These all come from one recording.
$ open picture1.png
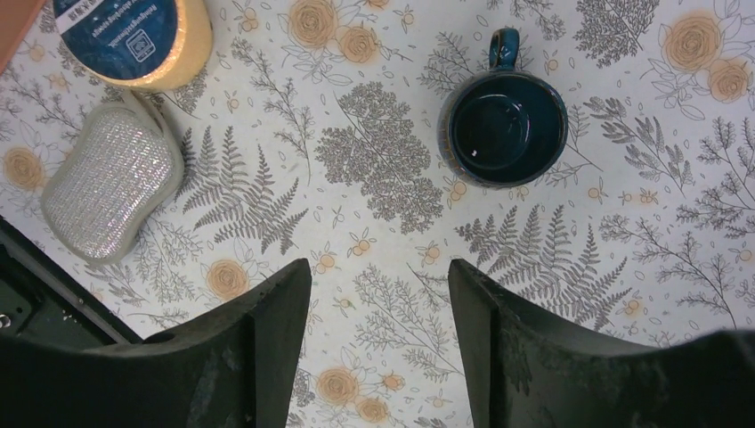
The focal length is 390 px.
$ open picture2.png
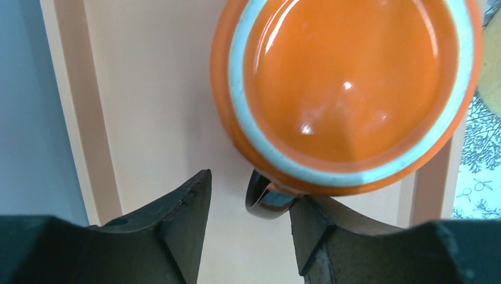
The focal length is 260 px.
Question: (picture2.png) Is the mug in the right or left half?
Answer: right

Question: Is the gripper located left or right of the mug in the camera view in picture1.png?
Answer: left

